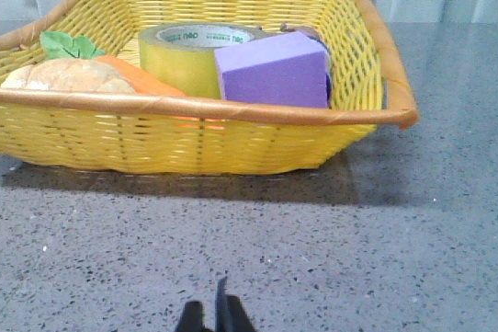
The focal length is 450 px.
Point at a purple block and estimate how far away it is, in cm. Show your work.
Position in the image: (277, 69)
Opposite edges: (217, 69), (325, 69)
Apparent span = 325 − 217 = 108 px
Actual span ≈ 6.3 cm
Depth = focal length × actual span ÷ apparent span = 450 × 6.3 ÷ 108 = 26.2 cm
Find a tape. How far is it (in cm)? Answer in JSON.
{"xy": [175, 50], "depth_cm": 33.8}
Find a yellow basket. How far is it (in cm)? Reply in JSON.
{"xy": [132, 133], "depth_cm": 25.2}
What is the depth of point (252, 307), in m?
0.202
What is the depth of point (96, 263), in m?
0.229
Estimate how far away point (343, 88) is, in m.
0.338
